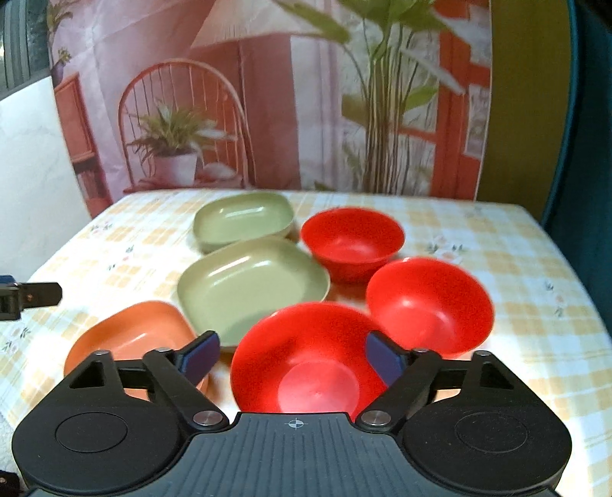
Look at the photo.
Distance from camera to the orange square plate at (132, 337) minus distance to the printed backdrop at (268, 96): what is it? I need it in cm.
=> -24.9 centimetres
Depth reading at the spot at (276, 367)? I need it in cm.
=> 22.7 centimetres
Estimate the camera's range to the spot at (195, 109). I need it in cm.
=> 57.5 centimetres
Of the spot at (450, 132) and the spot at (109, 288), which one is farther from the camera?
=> The spot at (450, 132)
